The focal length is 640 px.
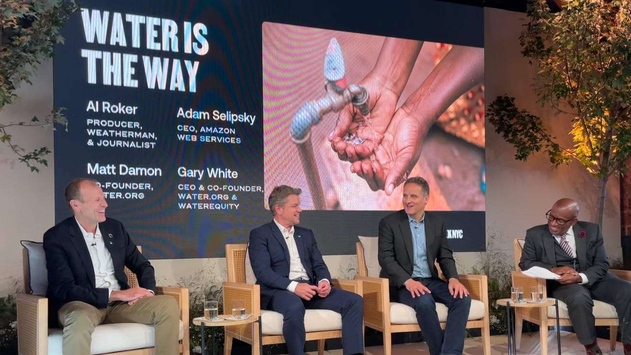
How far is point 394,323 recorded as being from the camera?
420 cm

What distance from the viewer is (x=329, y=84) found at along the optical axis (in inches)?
215

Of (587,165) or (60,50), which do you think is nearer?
(60,50)

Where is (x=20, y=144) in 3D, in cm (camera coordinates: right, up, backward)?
(-206, 23, -445)

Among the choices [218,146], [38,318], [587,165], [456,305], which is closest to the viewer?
[38,318]

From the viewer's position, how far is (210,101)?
4.98 metres

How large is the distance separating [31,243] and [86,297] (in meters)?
0.57

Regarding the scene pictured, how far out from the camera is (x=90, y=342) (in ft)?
10.7

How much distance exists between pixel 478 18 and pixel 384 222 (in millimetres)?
2750

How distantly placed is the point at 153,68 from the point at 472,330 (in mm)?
3525

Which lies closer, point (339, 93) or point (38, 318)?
point (38, 318)

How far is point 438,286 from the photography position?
14.5 ft

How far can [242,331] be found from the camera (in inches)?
159

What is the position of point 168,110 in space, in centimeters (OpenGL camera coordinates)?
(-111, 51, -483)

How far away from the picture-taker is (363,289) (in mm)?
4406

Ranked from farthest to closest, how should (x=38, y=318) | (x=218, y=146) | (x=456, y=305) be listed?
(x=218, y=146) > (x=456, y=305) > (x=38, y=318)

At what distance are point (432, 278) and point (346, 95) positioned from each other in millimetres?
1822

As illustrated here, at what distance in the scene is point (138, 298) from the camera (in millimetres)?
3602

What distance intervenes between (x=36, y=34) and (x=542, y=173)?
5.13 m

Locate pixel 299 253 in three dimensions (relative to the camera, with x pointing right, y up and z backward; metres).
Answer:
(-0.11, -0.52, -4.33)

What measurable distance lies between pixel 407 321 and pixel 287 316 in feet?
2.85

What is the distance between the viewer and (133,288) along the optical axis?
363 centimetres

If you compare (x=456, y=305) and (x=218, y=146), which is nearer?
(x=456, y=305)
